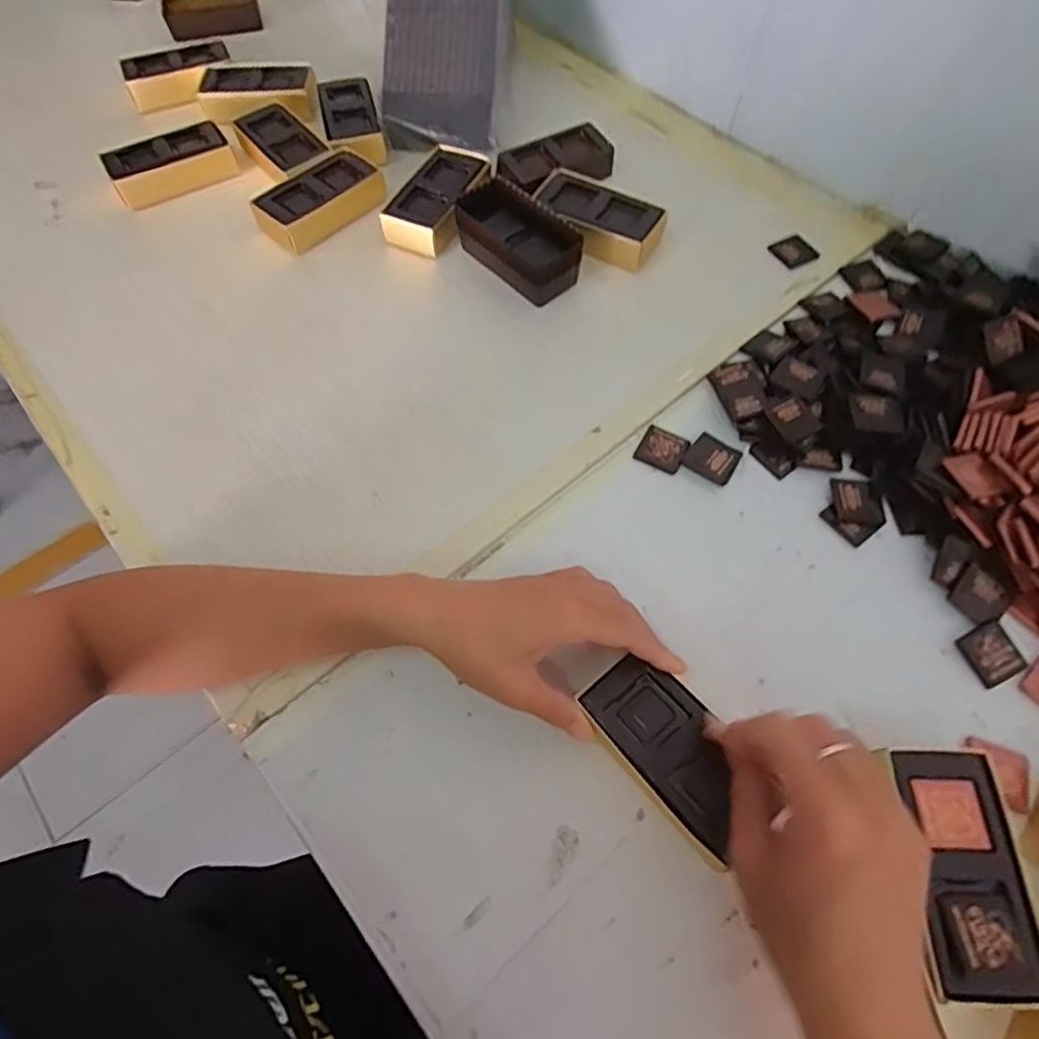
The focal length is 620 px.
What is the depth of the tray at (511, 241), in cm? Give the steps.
Opposite edges: (462, 195), (575, 284)
Actual span ≈ 12.6 cm
Apparent span = √((575 − 462)² + (284 − 195)²) = 144 px
Distance = focal length × actual span ÷ apparent span = 620 × 12.6 ÷ 144 = 54.2 cm
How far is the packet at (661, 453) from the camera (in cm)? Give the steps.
Opposite edges: (640, 440), (683, 460)
Actual span ≈ 3.6 cm
Apparent span = √((683 − 640)² + (460 − 440)²) = 47 px
Distance = focal length × actual span ÷ apparent span = 620 × 3.6 ÷ 47 = 47.5 cm
